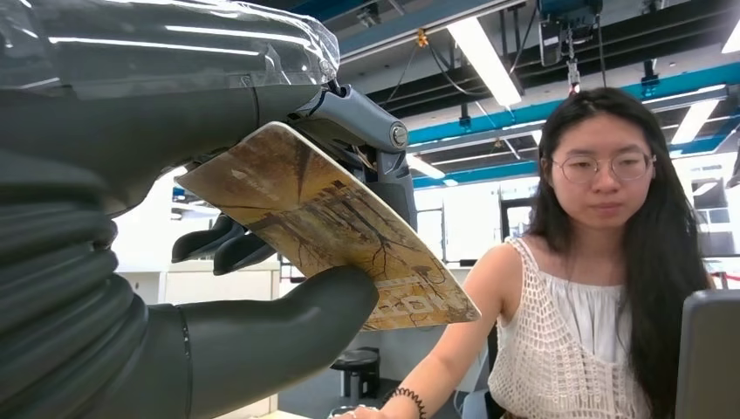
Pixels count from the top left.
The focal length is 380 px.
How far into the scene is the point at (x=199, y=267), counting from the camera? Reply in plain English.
The depth is 56.4 centimetres.
